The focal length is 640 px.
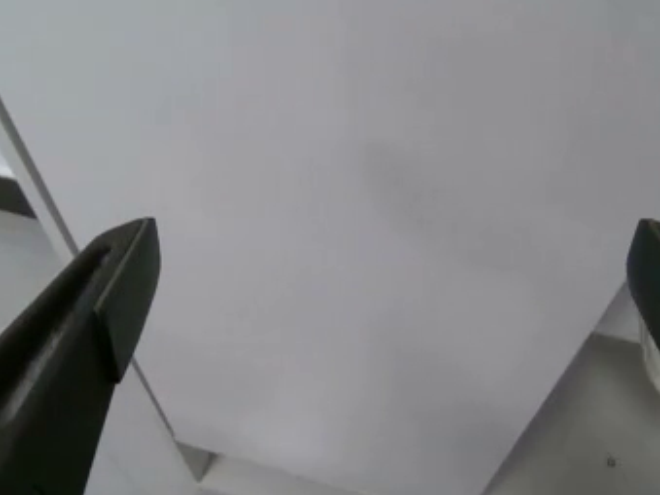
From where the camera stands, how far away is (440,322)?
31.1 centimetres

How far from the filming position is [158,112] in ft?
0.839

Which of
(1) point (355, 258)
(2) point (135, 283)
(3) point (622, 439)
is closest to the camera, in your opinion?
(2) point (135, 283)

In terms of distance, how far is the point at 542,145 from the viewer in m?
0.213

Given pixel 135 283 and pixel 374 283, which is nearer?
pixel 135 283

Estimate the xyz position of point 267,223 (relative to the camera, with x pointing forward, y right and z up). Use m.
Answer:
(0.291, -0.028, 0.011)

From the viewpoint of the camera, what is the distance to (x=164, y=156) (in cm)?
27.5

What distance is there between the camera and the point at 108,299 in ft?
0.339

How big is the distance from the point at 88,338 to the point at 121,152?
0.198m

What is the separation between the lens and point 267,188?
0.272 metres

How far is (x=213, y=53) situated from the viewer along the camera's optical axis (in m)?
0.226

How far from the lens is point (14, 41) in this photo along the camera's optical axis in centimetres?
24.8

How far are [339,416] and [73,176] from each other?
23.6cm

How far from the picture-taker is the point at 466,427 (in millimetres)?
395

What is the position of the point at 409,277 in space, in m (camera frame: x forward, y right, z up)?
(0.291, 0.037, -0.014)

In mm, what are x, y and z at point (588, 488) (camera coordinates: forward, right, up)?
(550, 233, -217)

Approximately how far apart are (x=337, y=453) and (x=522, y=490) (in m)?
0.186

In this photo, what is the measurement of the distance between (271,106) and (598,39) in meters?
0.114

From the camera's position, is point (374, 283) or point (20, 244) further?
point (20, 244)

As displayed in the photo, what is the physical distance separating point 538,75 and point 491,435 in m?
0.269

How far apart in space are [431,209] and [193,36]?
0.109 meters

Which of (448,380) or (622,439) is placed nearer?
(448,380)

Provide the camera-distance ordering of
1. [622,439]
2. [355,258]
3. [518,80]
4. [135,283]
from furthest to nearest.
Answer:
[622,439] → [355,258] → [518,80] → [135,283]
